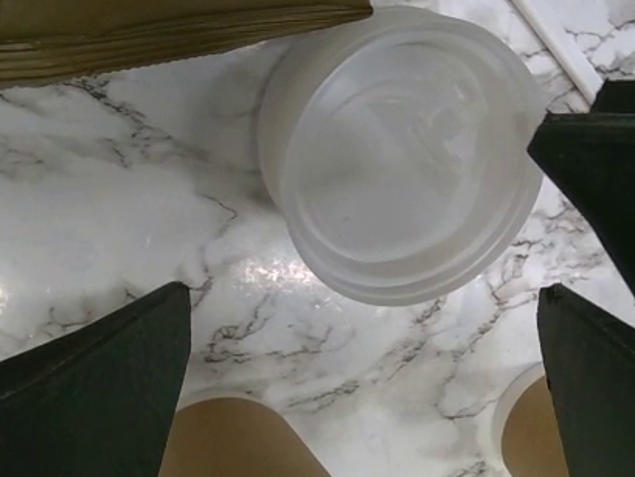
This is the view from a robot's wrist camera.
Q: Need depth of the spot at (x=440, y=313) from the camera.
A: 276 millimeters.
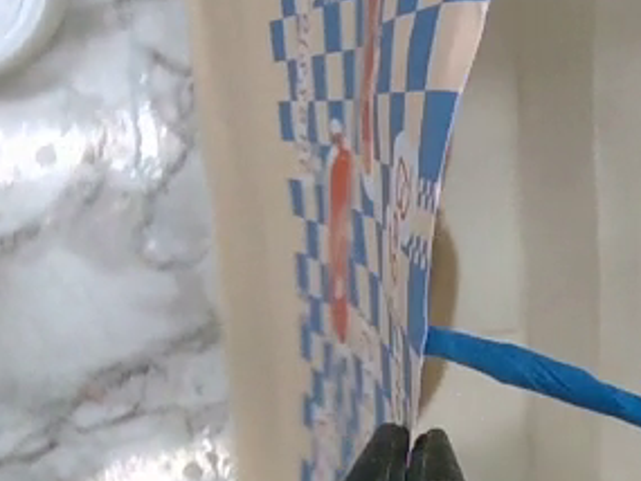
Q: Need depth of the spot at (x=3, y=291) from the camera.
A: 428 millimeters.
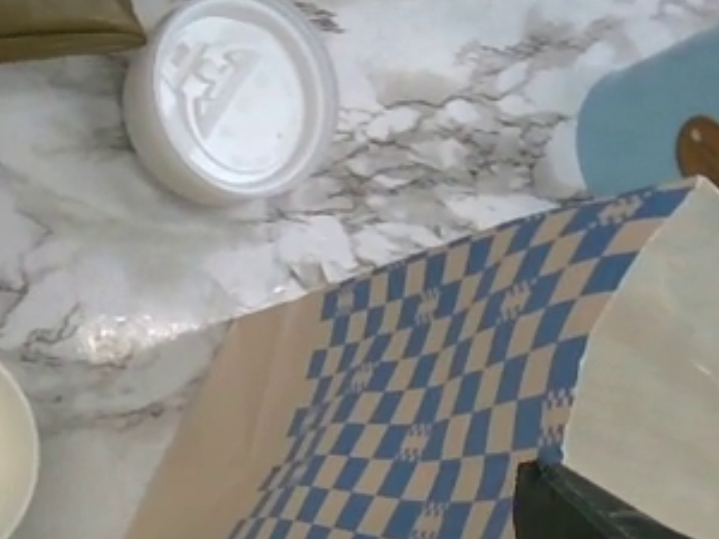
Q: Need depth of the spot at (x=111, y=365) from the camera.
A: 420 millimeters.
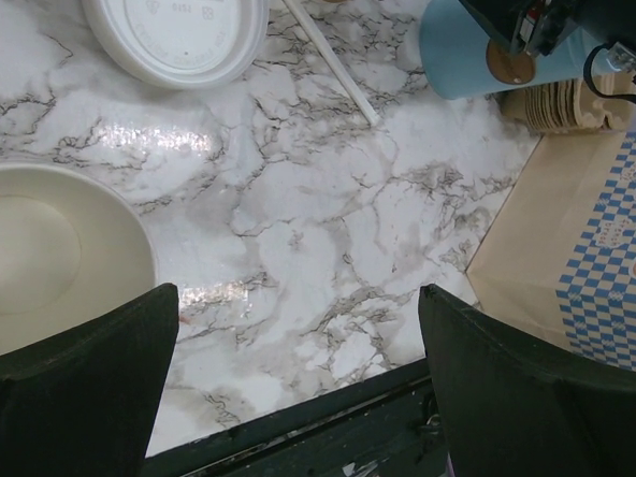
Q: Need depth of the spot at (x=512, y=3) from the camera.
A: 271 millimeters.
